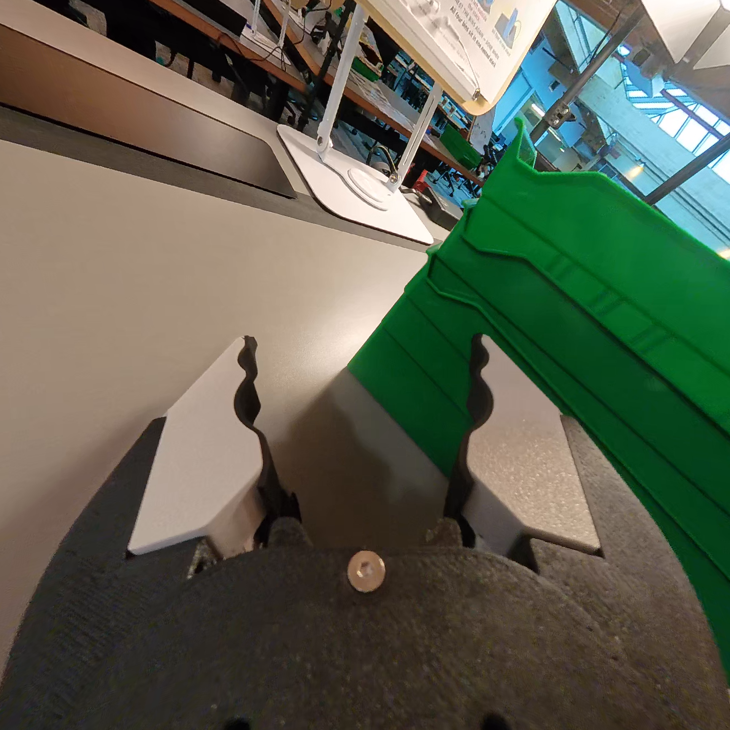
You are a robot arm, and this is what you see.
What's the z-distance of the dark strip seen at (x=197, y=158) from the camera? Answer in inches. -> 10.0 inches
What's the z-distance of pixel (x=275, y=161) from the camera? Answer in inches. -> 12.9 inches
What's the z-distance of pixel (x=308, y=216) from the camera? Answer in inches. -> 12.0 inches
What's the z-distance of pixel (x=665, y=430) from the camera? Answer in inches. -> 5.1 inches
